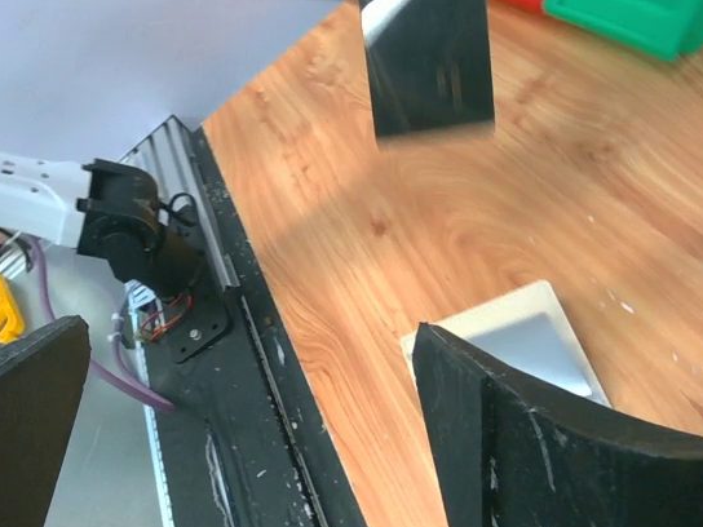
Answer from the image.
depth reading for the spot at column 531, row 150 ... 0.45m
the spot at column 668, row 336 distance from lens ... 0.34m
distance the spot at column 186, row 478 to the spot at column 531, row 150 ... 0.38m
